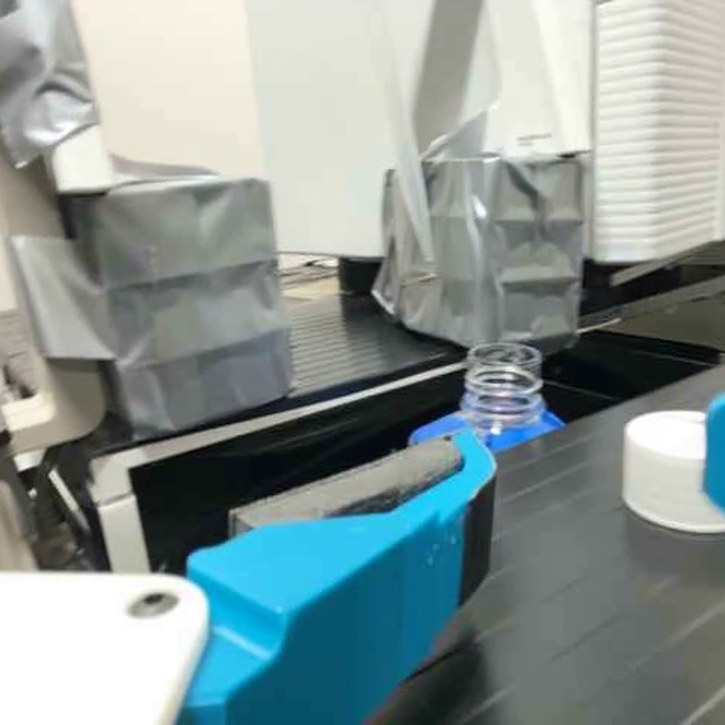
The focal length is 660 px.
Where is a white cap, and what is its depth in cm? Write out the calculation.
Pixel: (663, 456)
Opposite edges: (647, 415), (696, 532)
Span in pixels = √((696 − 647)² + (532 − 415)²) = 127 px
Real span ≈ 4.1 cm
Distance = focal length × real span / span in pixels = 660 × 4.1 / 127 = 21.3 cm
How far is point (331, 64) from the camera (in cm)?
55.2
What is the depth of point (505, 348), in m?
0.33
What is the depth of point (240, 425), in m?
0.34
